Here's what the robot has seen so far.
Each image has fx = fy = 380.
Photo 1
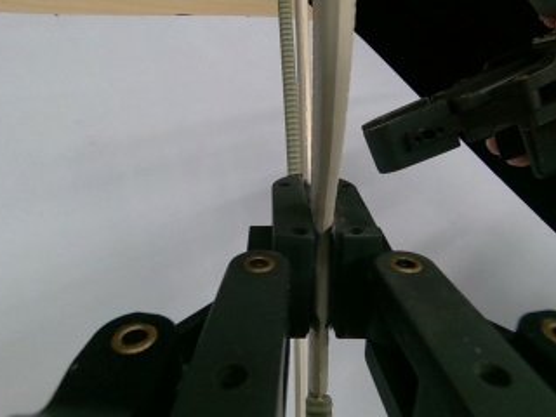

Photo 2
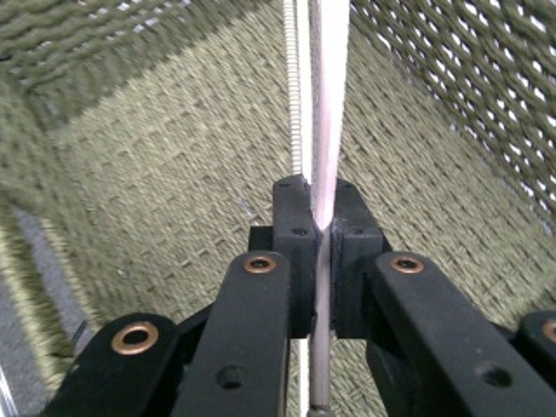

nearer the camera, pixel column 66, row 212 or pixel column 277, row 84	Pixel column 66, row 212
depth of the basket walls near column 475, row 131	25.2 centimetres
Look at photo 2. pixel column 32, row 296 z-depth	13.9 centimetres
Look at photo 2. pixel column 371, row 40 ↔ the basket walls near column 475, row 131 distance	10.6 centimetres
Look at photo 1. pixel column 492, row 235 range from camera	38.2 centimetres
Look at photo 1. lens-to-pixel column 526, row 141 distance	17.0 centimetres
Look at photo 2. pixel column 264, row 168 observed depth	26.7 centimetres
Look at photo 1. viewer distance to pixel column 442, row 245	33.9 centimetres
